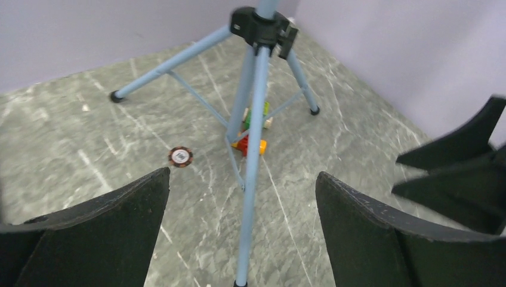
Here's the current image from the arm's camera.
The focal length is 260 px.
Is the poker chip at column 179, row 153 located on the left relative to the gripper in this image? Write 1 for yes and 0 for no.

1

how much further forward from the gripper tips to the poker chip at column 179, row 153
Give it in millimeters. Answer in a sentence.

In the gripper's forward direction, the gap from the tips to the poker chip at column 179, row 153 measures 180 mm.

